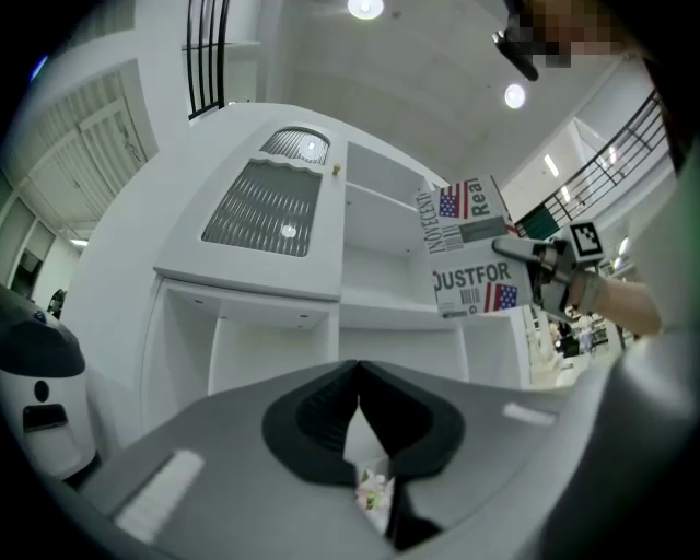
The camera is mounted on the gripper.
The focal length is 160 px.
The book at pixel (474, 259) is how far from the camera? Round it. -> 25 cm
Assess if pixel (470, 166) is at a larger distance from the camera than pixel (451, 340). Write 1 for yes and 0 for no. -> 1
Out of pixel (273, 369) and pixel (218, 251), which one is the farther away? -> pixel (273, 369)
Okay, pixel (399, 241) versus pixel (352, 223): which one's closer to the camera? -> pixel (352, 223)
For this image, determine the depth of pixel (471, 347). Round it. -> 63 cm
